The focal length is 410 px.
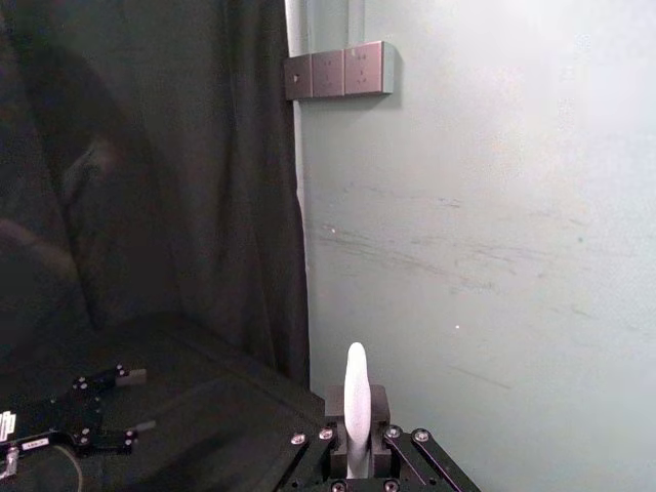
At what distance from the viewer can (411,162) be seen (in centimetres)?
78.0

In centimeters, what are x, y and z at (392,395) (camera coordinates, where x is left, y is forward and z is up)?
(-15.2, 94.7, -35.0)

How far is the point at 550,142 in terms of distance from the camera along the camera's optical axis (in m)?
0.61

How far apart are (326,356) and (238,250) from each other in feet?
1.20

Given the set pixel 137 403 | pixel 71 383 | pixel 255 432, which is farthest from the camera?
pixel 71 383

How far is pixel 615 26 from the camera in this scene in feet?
1.75

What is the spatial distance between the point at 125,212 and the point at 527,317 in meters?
0.81

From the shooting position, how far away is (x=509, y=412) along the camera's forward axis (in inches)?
29.91

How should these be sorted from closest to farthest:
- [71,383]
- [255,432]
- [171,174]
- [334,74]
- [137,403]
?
1. [255,432]
2. [137,403]
3. [71,383]
4. [334,74]
5. [171,174]

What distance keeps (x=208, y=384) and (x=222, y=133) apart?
20.80 inches

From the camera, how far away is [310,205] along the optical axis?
99.5 centimetres

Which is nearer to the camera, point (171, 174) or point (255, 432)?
point (255, 432)

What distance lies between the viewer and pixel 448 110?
2.318 feet

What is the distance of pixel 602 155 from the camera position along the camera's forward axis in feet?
1.88

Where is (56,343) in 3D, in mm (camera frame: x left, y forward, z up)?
(555, 821, -200)

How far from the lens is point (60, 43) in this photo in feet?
2.31

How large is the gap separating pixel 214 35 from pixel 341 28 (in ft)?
0.86

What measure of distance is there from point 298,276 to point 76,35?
2.154 feet

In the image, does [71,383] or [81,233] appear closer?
[71,383]

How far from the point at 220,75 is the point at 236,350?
0.57 metres

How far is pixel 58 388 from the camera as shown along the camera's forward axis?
692 millimetres

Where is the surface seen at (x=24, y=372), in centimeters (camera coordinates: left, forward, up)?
(55.9, 73.6, -23.3)

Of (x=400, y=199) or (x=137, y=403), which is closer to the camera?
(x=137, y=403)
